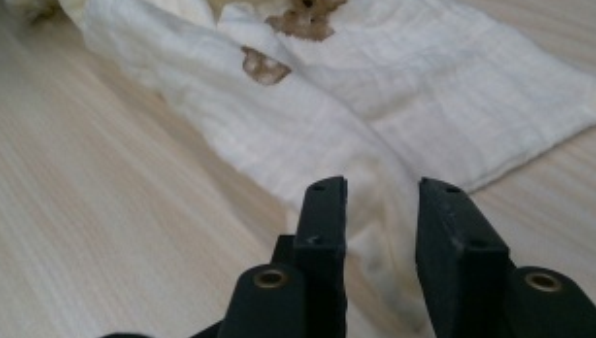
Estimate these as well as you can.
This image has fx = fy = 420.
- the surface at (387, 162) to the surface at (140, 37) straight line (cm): 12.3
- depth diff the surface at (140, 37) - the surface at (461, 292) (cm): 11.3
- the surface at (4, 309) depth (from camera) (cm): 16.0
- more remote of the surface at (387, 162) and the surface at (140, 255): surface at (140, 255)
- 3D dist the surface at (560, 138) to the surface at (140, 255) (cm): 16.6
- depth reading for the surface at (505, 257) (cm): 6.7
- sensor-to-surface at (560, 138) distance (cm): 15.4
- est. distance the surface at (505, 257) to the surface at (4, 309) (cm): 17.2
